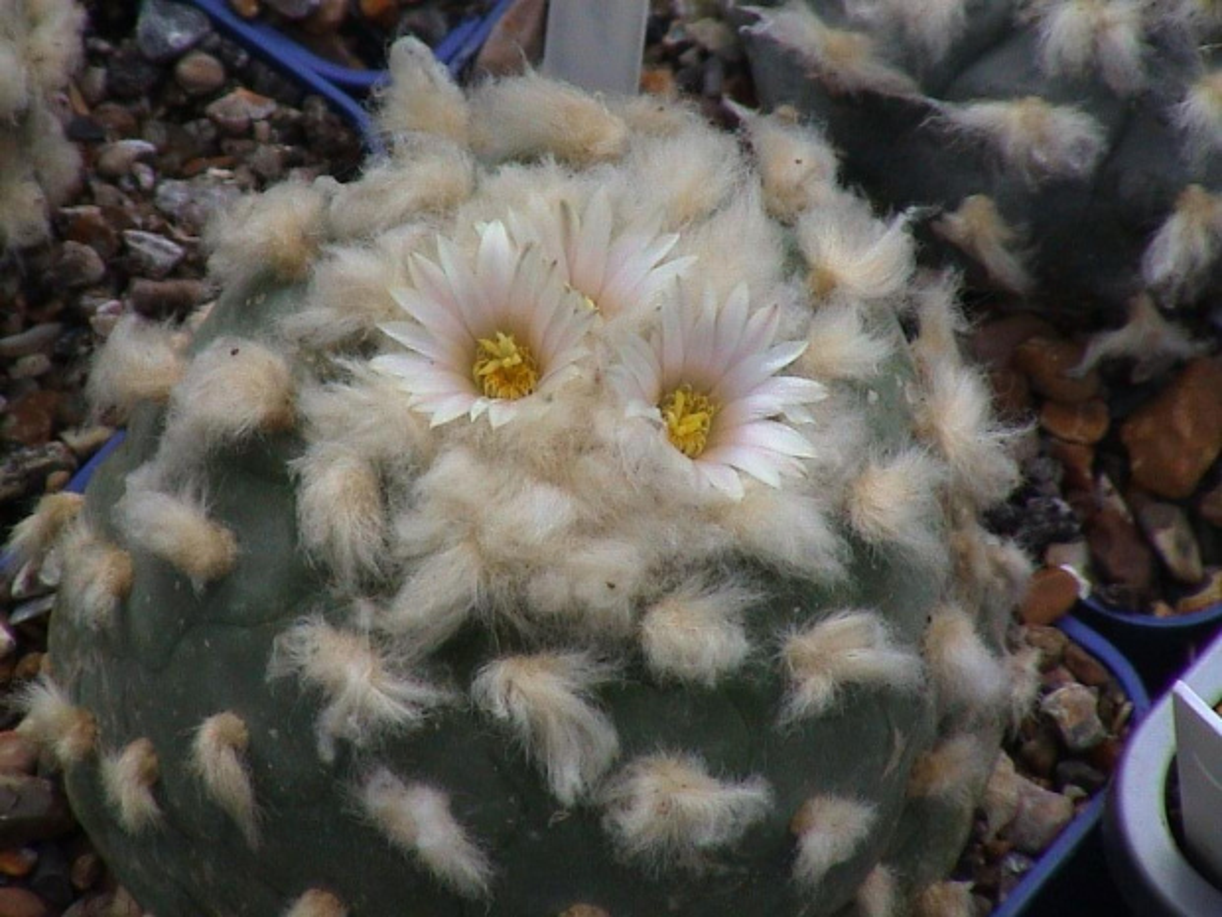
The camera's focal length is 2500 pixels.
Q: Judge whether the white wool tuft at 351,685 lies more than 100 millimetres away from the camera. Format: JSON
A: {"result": true}
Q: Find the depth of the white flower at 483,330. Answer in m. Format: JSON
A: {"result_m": 0.251}
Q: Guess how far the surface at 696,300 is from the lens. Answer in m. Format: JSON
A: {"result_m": 0.249}
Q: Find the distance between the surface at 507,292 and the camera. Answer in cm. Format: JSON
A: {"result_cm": 24.9}
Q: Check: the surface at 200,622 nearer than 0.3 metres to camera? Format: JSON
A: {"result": true}
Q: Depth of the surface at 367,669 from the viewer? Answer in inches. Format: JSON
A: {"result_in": 9.5}
